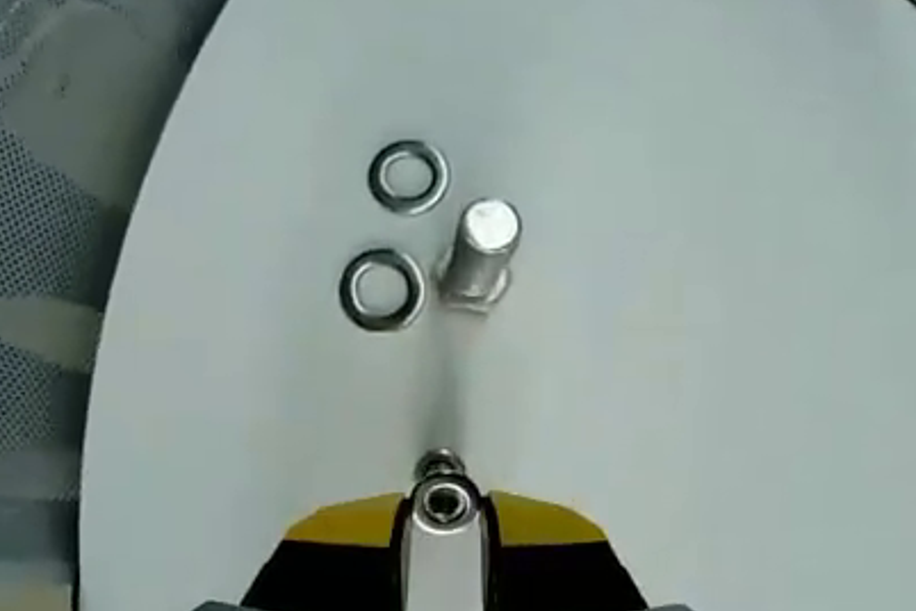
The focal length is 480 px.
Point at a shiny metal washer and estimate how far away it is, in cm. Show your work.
Location: (402, 151)
Edges: (381, 204), (436, 149)
Span in pixels = sqrt((436 - 381)**2 + (204 - 149)**2) = 78 px
Real span ~ 3.7 cm
Depth = focal length * real span / span in pixels = 480 * 3.7 / 78 = 22.8 cm
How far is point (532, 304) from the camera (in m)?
0.203
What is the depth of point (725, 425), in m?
0.190
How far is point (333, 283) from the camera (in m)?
0.206
